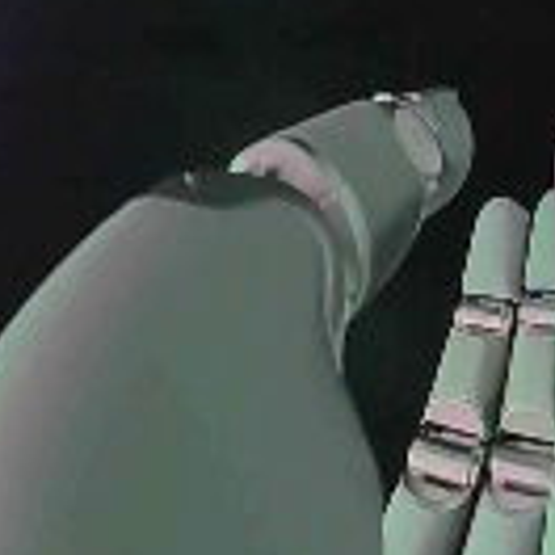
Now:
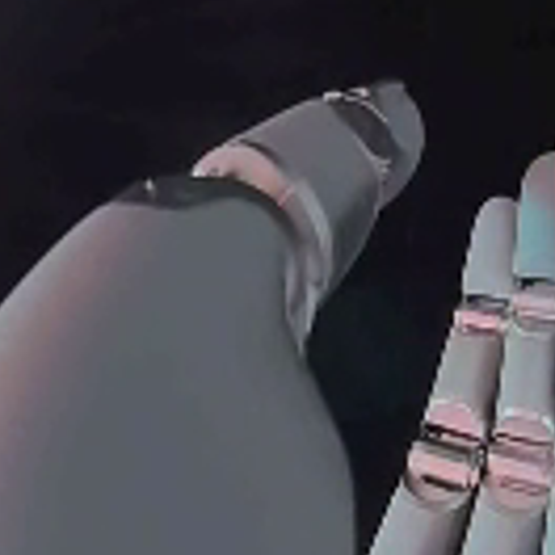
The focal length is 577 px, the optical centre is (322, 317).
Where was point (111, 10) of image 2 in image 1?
out of view
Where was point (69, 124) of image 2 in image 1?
[56, 83]
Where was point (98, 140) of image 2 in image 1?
[86, 97]
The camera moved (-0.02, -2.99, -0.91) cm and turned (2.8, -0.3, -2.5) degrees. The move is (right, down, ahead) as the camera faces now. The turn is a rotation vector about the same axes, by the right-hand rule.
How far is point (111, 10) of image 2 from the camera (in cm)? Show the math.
Match in image 1: out of view, so can't triangulate
Depth ~ 104.0 cm
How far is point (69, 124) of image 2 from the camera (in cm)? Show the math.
Match in image 1: (56, 83)
Lens distortion: too large to triangulate
Depth ~ 98.5 cm
